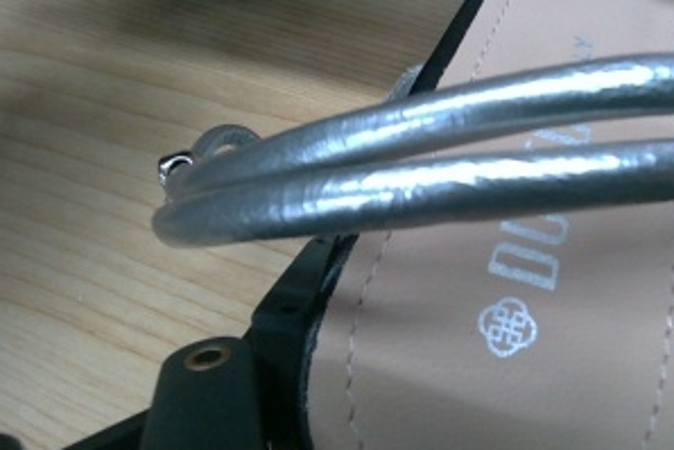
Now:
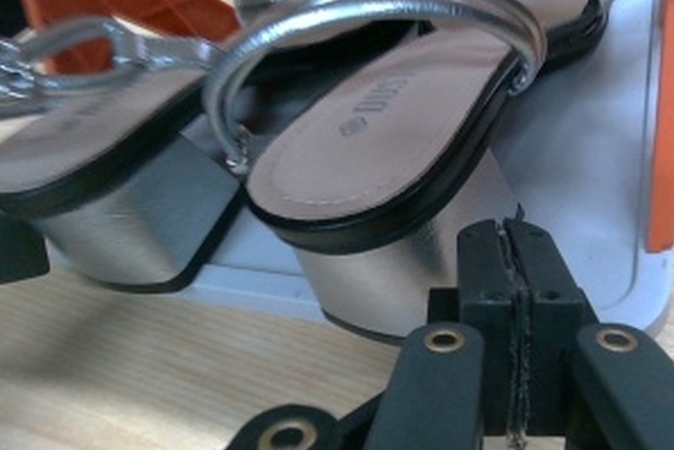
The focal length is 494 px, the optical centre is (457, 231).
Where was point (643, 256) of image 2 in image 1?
out of view
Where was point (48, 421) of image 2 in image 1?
[158, 74]
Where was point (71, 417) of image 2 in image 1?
[183, 72]
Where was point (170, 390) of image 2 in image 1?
[292, 51]
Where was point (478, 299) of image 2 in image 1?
on the gripper
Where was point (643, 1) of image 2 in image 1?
out of view
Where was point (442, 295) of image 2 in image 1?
on the gripper
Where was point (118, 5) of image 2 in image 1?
out of view
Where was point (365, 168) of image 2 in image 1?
out of view
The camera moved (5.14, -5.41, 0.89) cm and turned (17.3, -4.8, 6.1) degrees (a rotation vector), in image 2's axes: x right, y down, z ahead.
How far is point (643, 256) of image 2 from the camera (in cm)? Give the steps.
Match in image 1: out of view, so can't triangulate
Depth ≈ 13.5 cm
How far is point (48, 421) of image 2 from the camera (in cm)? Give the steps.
Match in image 1: (158, 74)
Lens distortion: small
Corrected for the turn = (158, 74) rotated by (-17.3, 4.8, -6.1) degrees = (216, 259)
Disparity in x = 216 − 48 = 168 px
Pixels from centre = 216 − 457 = -241 px
Depth = (focal length × move right − pixels from centre × move ahead) / disparity = (494 × 5.14 − (-241) × 0.89) / 168 = (2539.16 − (-214.49)) / 168 = 2753.65 / 168 = 16.4 cm
